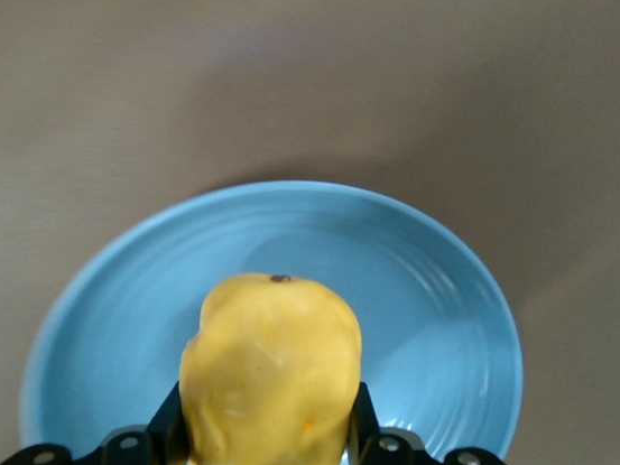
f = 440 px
**Question:** Can you tell me which is farther away, the surface at (x=174, y=239) or the surface at (x=611, y=104)?
**Answer:** The surface at (x=611, y=104)

**Question:** What's the straight distance from the surface at (x=480, y=28) over to the surface at (x=174, y=239)?
**Answer:** About 0.143m

**Question:** Could you estimate how far the surface at (x=558, y=126) is from the camera?
**Answer:** About 0.184m

**Question:** Quick one: depth of the surface at (x=553, y=175)?
**Answer:** About 0.189m

